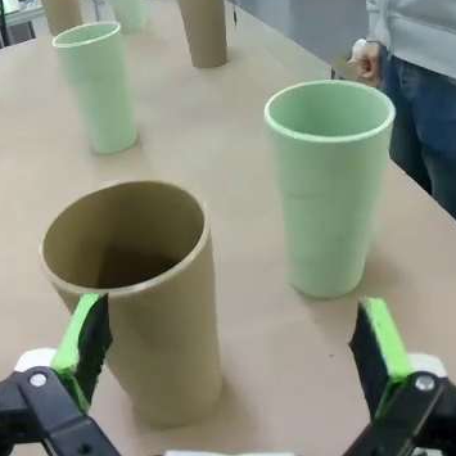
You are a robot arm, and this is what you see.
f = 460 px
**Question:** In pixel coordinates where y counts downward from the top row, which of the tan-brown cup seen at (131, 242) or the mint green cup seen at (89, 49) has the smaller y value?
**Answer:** the mint green cup

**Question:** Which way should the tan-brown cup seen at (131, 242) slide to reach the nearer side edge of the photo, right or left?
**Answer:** left

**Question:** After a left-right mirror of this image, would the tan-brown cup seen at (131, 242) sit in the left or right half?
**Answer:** right

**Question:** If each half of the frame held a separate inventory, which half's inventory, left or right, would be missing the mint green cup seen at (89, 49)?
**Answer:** right

